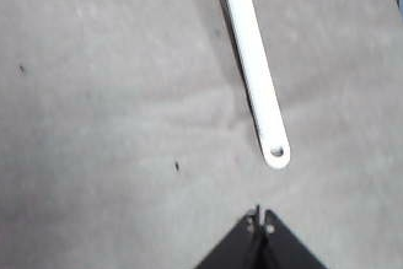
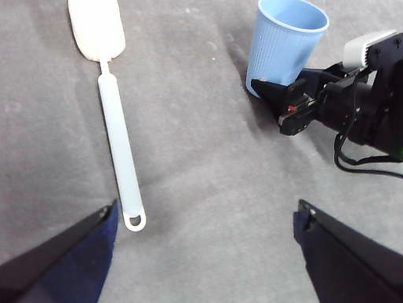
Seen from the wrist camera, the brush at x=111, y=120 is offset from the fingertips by 0.10m left.
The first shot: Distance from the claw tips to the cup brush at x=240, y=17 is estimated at 0.32m.
